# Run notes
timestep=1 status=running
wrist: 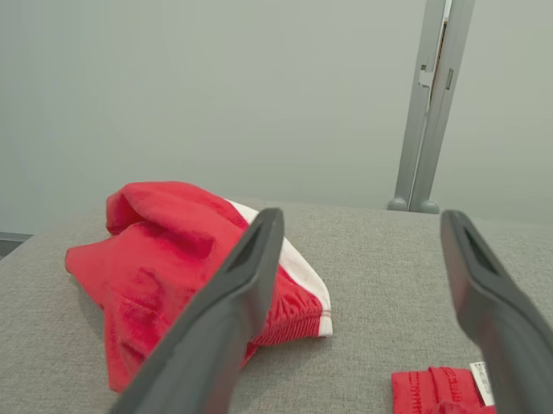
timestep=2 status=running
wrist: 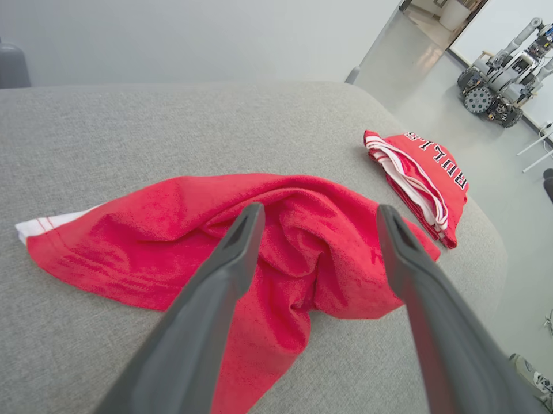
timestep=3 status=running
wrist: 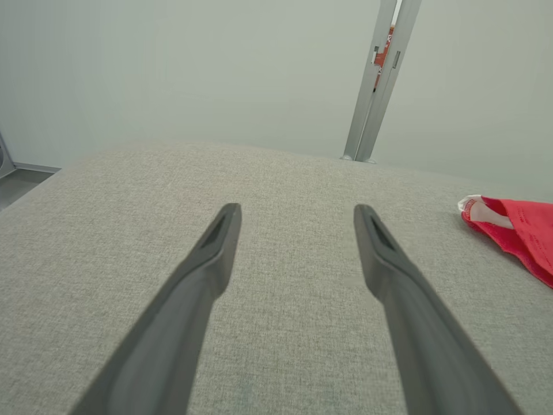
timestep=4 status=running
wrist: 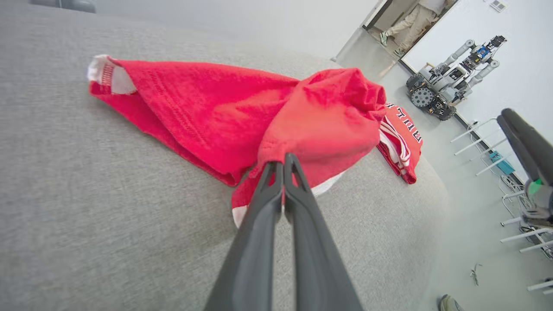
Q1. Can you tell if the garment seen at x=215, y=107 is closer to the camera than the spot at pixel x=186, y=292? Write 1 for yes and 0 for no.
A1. 0

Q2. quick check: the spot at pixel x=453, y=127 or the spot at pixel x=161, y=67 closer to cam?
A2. The spot at pixel x=161, y=67 is closer to the camera.

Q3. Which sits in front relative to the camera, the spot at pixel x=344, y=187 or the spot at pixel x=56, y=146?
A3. The spot at pixel x=56, y=146 sits closer.

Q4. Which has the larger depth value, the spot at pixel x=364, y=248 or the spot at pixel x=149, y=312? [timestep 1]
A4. The more distant is the spot at pixel x=364, y=248.

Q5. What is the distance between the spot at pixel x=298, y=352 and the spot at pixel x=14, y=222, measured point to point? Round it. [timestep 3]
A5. Approximately 29 cm.

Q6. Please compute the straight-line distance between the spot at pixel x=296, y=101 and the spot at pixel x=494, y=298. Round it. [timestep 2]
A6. roughly 43 cm

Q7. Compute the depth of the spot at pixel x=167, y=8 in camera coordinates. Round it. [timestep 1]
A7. Around 69 cm.

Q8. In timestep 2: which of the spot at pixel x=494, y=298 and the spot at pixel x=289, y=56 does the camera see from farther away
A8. The spot at pixel x=289, y=56 is further.

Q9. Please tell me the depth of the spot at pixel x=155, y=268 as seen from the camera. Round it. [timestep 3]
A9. Roughly 23 cm.

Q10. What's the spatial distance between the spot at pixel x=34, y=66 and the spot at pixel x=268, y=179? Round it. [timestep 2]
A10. Around 56 cm.

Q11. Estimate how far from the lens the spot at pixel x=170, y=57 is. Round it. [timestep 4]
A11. The depth is 24 cm.

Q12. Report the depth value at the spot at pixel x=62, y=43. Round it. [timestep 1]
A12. Somewhere near 75 cm.

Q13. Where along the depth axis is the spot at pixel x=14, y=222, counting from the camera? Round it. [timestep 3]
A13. Approximately 27 cm.

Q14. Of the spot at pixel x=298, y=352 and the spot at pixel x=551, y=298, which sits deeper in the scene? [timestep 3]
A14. the spot at pixel x=551, y=298

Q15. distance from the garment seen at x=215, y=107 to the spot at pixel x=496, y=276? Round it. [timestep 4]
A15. Roughly 190 cm in a straight line.

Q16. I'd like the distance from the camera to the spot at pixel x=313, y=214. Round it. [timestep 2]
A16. 17 cm or so.

